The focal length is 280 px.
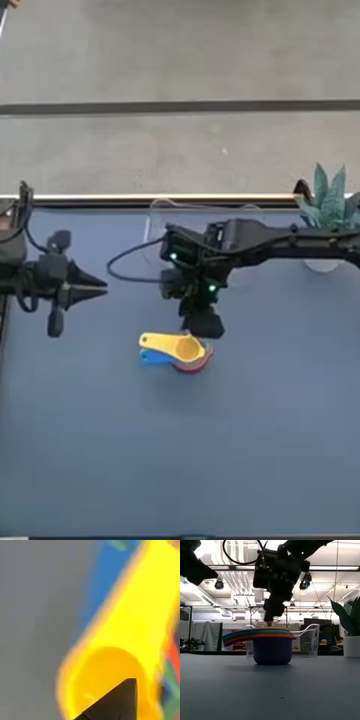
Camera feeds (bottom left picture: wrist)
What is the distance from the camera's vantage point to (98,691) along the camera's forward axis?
5.89 inches

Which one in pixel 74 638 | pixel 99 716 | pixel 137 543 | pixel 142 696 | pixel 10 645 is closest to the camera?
pixel 99 716

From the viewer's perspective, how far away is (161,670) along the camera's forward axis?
5.17 inches

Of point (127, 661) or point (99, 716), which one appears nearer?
point (99, 716)

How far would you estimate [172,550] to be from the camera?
155 millimetres

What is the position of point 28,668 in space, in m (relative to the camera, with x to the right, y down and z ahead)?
(-0.051, 0.033, 0.264)

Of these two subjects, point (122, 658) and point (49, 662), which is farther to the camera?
point (49, 662)

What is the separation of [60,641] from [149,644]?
0.418 feet

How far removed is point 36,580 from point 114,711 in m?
0.215

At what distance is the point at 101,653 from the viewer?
0.143 m

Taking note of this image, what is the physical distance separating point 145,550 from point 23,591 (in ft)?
0.492

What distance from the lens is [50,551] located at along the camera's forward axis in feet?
0.890

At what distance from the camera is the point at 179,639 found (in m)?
0.198

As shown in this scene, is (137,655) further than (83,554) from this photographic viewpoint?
No

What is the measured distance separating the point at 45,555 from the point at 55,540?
0.016 meters

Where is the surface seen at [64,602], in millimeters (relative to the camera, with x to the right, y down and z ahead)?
(-20, -23, 255)

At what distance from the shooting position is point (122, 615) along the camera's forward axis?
0.145m

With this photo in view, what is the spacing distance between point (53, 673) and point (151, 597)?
5.18 inches

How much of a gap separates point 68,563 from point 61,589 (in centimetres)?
2.2

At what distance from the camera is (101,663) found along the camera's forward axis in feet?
0.477

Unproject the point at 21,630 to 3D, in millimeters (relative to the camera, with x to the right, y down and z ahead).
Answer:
(-58, 1, 275)

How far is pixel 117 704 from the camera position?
0.082 metres

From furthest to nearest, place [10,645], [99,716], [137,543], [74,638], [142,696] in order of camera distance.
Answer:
1. [10,645]
2. [74,638]
3. [137,543]
4. [142,696]
5. [99,716]
